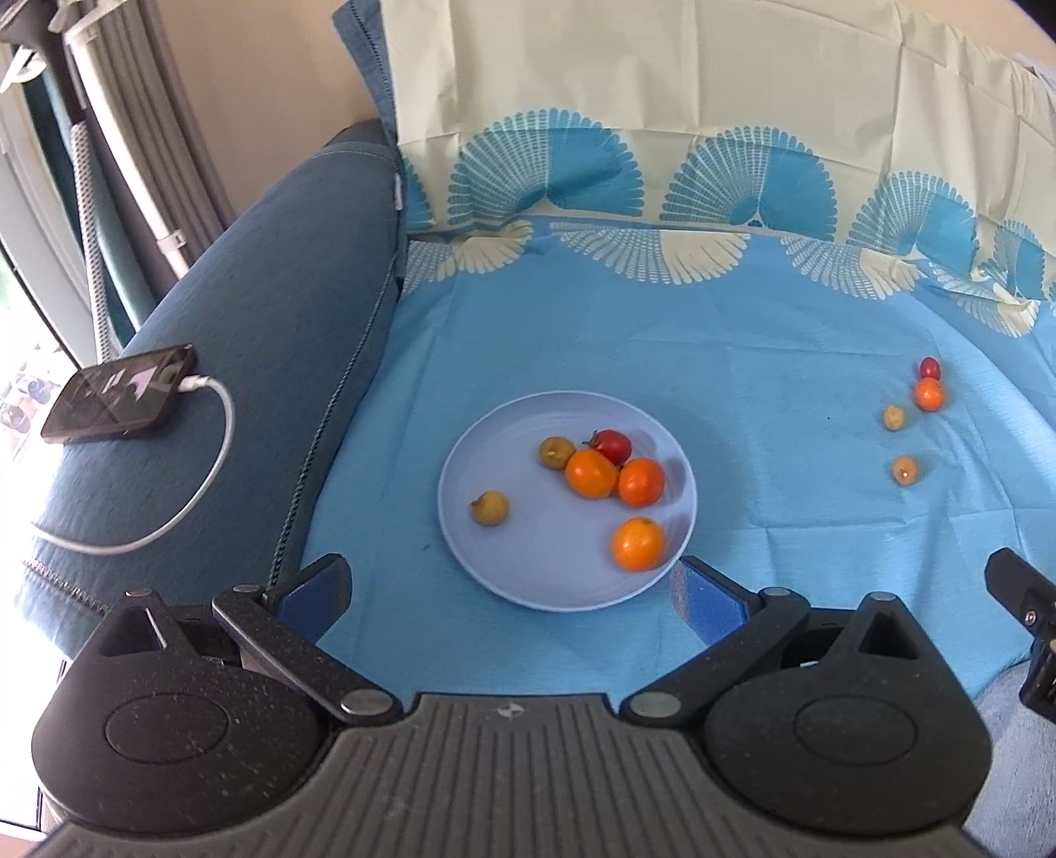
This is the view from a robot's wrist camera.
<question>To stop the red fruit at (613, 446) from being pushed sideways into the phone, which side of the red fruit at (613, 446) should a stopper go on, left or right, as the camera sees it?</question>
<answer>left</answer>
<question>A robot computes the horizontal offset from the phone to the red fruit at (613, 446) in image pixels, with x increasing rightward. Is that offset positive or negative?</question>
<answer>positive</answer>
